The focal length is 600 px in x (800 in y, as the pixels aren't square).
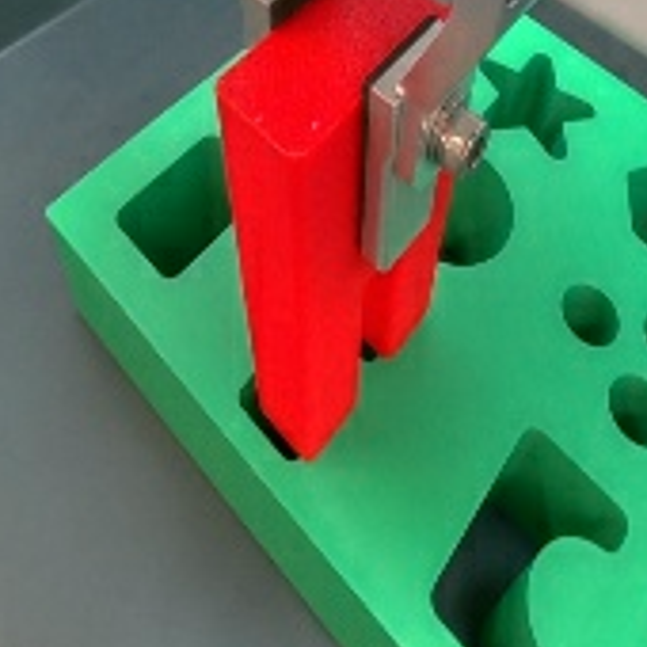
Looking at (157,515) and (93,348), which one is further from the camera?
(93,348)

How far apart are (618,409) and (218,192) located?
0.178 m

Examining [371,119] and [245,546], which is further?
[245,546]

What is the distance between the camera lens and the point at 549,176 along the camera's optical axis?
25.4cm

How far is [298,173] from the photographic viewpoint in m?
0.113

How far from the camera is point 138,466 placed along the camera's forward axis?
9.27 inches

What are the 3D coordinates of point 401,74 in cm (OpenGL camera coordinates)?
(1.5, 3.6, -11.2)

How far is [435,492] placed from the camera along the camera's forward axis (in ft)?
0.619

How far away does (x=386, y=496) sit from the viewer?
0.187m

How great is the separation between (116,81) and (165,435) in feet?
0.564

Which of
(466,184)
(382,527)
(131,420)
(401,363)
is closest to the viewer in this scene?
(382,527)

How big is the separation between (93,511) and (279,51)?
163mm

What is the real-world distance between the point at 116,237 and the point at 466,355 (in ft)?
0.435

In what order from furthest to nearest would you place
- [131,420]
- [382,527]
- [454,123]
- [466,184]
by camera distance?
1. [466,184]
2. [131,420]
3. [382,527]
4. [454,123]

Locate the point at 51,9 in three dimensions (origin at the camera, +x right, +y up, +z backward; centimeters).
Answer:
(-16.2, 14.1, -34.7)

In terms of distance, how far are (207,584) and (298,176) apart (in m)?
0.145

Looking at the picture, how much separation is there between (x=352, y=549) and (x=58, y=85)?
0.861ft

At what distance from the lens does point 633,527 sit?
7.45 inches

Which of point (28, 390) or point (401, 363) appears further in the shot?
point (28, 390)

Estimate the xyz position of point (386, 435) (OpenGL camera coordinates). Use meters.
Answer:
(0.021, -0.028, -0.196)

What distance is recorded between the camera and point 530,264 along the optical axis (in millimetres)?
232

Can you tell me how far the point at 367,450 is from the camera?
0.193 metres

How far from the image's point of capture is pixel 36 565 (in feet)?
0.709
